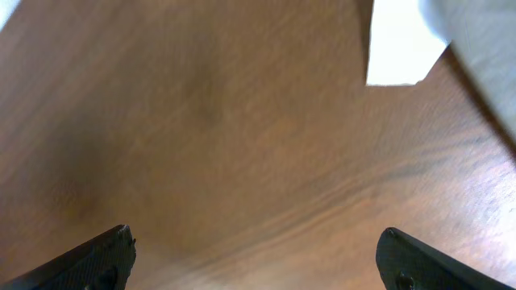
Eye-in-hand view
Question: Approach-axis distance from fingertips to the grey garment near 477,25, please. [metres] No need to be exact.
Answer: The grey garment near 477,25: 0.13 metres.

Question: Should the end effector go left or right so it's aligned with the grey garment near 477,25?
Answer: Confirmed: right.

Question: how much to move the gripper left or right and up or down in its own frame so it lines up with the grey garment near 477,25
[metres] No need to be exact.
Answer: It's 0.15 metres to the right and 0.07 metres up.

